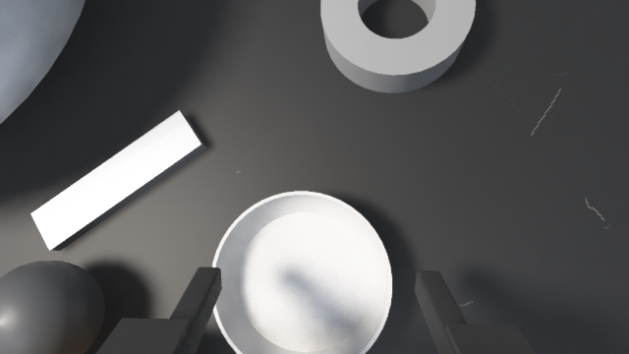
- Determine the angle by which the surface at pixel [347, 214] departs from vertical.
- Approx. 20°.
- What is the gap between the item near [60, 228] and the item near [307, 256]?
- Approx. 1.6 inches.
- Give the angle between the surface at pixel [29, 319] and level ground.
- Approx. 27°.
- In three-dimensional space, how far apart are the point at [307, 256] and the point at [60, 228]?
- Approx. 4.3 inches.
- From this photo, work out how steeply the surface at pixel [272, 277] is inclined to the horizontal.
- Approx. 0°.
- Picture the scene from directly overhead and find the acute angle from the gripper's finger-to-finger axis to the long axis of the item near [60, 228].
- Approx. 36°.
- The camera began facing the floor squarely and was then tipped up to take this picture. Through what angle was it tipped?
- Approx. 13°.
